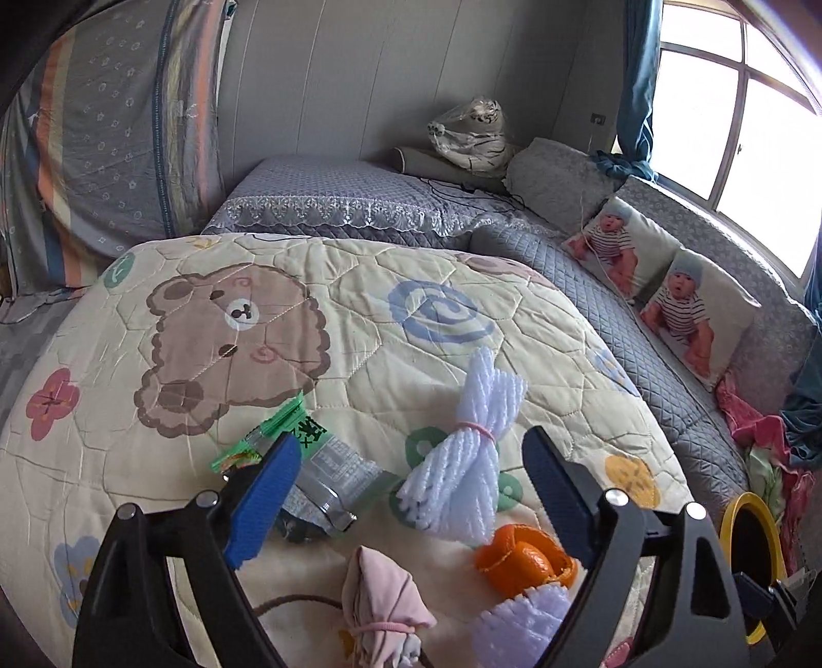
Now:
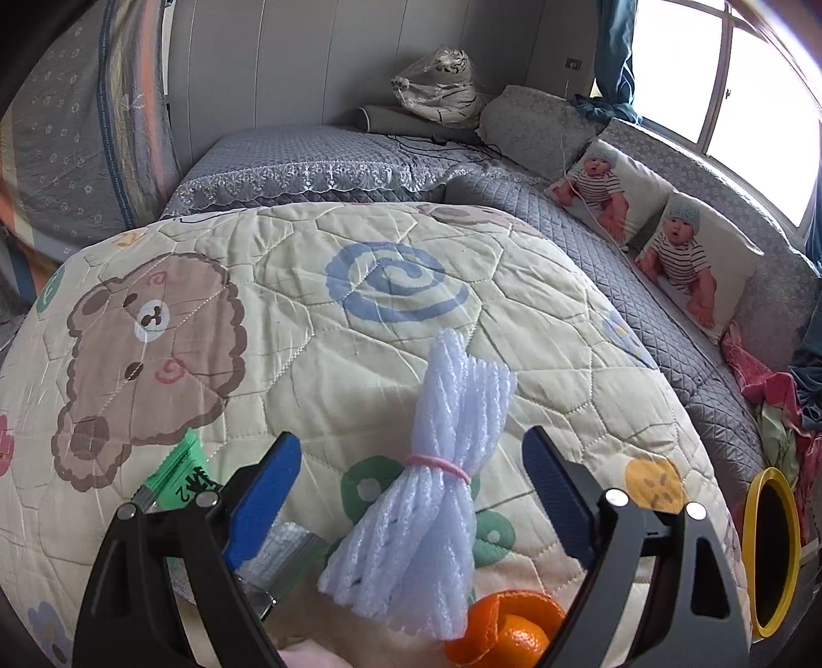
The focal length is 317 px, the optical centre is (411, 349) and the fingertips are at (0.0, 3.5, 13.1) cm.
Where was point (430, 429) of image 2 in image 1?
[472, 405]
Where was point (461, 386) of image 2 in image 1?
[491, 384]
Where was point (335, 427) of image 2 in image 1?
[400, 406]
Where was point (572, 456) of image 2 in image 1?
[565, 446]
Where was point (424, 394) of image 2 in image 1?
[465, 386]
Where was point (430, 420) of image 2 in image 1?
[471, 400]
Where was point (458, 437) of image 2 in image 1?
[489, 413]
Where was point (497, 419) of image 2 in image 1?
[514, 408]
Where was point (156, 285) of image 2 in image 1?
[242, 287]
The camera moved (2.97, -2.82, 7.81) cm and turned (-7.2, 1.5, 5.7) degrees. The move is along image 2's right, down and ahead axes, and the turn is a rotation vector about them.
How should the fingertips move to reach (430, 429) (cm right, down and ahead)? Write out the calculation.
Same point in image 1: (472, 405)
Lens distortion: small
Corrected for the turn = (472, 405) rotated by (7.2, -1.5, -5.7) degrees = (466, 359)
Shift in y = 359 - 429 = -70 px
Pixels from centre = 359 - 349 = 10 px
Depth = (focal length × move down - pixels from centre × move ahead) / shift = (317 × (-2.82) - 10 × 7.81) / (-70) = (-893.94 - 78.1) / (-70) = -972.04 / (-70) = 13.9 cm
Right of the camera = (x - centre x) × depth / focal length = (430 - 411) × 13.9 / 317 = 0.8 cm
Down from the camera = (y - centre y) × depth / focal length = (429 - 349) × 13.9 / 317 = 3.5 cm
Offset = (right, down, depth) - fingertips = (0.8, 3.5, 13.9) - (0.0, 3.5, 13.1) = (0.8, 0.0, 0.8) cm
Between the fingers? maybe
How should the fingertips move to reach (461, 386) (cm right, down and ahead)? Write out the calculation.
Same point in image 1: (491, 384)
Lens distortion: small
Corrected for the turn = (491, 384) rotated by (7.2, -1.5, -5.7) degrees = (483, 336)
Shift in y = 336 - 386 = -50 px
Pixels from centre = 336 - 349 = -13 px
Depth = (focal length × move down - pixels from centre × move ahead) / shift = (317 × (-2.82) - (-13) × 7.81) / (-50) = (-893.94 - (-101.53)) / (-50) = -792.41 / (-50) = 15.8 cm
Right of the camera = (x - centre x) × depth / focal length = (461 - 411) × 15.8 / 317 = 2.5 cm
Down from the camera = (y - centre y) × depth / focal length = (386 - 349) × 15.8 / 317 = 1.8 cm
Offset = (right, down, depth) - fingertips = (2.5, 1.8, 15.8) - (0.0, 3.5, 13.1) = (2.5, -1.7, 2.7) cm
Between the fingers? no
